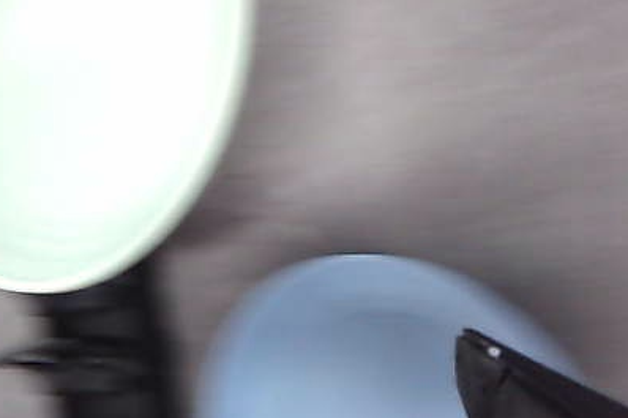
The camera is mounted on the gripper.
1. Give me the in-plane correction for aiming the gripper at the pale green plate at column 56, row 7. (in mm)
left 70 and up 46
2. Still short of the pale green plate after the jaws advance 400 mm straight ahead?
no
